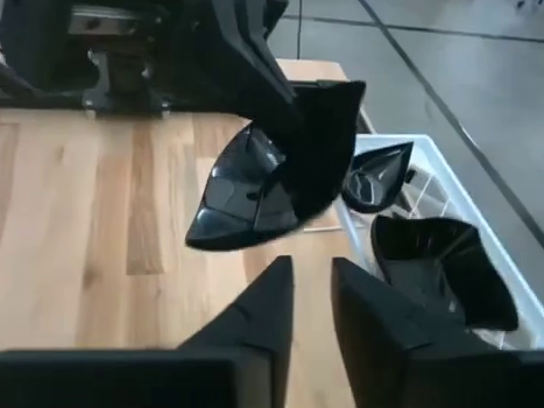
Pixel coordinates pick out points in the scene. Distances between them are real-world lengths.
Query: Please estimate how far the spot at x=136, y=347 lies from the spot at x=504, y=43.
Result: It's about 412.2 centimeters.
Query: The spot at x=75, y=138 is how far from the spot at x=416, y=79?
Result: Estimated: 270.0 centimeters.
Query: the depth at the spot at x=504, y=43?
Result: It's 341.4 centimeters away.
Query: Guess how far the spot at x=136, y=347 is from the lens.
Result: The camera is 36.4 centimeters from the spot at x=136, y=347.
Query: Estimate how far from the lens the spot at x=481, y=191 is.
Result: 206.9 centimeters from the camera.
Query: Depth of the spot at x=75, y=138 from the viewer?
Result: Around 51.4 centimeters.
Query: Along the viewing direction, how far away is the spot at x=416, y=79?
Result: 272.8 centimeters from the camera.
